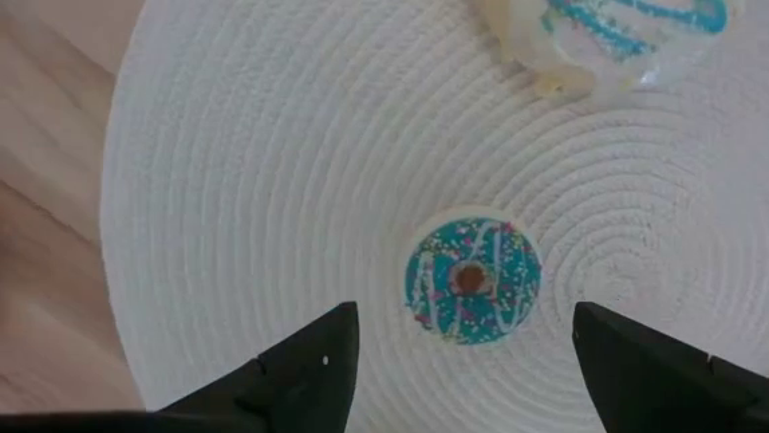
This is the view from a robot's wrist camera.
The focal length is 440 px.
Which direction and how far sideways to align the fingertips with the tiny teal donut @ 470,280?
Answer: right by 0.5 cm
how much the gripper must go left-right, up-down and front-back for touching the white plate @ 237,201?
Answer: left by 7.6 cm / up by 1.7 cm / forward by 5.1 cm
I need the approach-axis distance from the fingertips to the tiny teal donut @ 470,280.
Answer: 5.1 cm
